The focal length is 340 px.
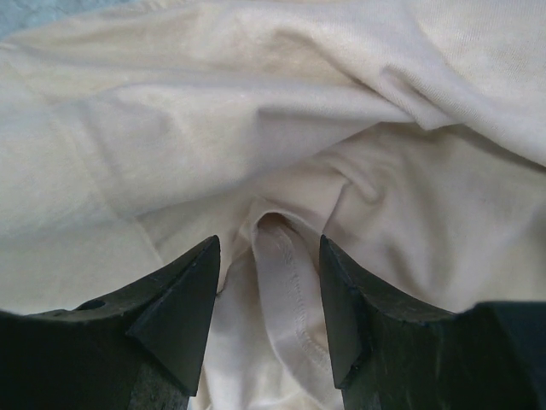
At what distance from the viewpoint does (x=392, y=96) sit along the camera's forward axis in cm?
11.8

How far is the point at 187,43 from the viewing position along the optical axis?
149 mm

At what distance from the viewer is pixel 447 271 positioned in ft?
0.550

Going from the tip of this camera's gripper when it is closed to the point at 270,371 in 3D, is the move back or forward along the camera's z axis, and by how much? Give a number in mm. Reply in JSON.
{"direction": "forward", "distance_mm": 31}

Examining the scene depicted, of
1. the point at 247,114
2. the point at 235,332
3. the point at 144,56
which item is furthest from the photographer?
the point at 235,332

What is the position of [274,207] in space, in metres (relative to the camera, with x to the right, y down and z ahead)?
(-0.003, 0.002, 0.154)

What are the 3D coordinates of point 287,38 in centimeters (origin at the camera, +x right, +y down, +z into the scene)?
(0.3, -6.3, 12.8)

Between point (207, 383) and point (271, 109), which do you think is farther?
point (207, 383)

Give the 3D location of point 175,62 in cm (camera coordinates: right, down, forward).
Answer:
(-4.6, -6.2, 14.8)

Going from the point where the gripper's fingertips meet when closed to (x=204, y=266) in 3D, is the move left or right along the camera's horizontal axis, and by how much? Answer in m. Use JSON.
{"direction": "left", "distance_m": 0.022}

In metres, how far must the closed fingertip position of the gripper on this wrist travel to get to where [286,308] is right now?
0.038

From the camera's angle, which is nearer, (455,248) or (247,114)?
(247,114)

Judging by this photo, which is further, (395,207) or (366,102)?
(395,207)

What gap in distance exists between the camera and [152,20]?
5.86 inches

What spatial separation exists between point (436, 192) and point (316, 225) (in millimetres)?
62

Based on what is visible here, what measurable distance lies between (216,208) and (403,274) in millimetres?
99

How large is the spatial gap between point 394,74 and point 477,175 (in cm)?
7.8

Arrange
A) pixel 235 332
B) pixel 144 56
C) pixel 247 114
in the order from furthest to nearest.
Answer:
pixel 235 332 > pixel 144 56 > pixel 247 114

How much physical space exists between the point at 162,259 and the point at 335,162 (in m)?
0.093

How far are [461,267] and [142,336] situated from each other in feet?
0.511

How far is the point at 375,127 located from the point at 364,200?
0.116 feet

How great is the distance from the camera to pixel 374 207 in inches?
6.56

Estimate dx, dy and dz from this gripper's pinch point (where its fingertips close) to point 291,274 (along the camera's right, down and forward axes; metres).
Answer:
(0.011, 0.016, 0.014)

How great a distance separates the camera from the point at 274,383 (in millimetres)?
183

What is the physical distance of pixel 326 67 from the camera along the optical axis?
0.427ft

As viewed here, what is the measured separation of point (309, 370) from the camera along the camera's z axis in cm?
16.7

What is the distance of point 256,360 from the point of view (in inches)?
6.98
